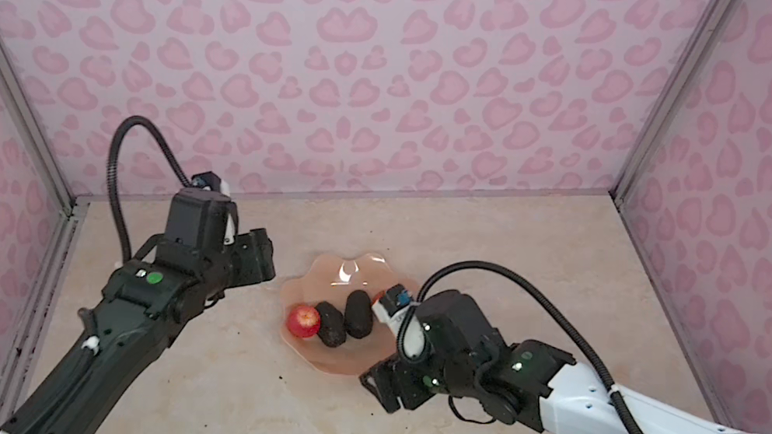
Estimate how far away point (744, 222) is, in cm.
93.7
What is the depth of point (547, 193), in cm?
125.8
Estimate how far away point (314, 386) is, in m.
0.957
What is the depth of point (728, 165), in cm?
96.8
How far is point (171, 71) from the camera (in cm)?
104.3
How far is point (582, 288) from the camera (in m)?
1.085
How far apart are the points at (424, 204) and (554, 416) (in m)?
0.715
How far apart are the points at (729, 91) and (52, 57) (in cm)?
114.2
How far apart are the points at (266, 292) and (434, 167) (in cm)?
44.5
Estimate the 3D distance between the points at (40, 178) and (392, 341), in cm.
77.7
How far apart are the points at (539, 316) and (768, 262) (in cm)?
52.6
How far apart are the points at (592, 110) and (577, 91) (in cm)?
5.8
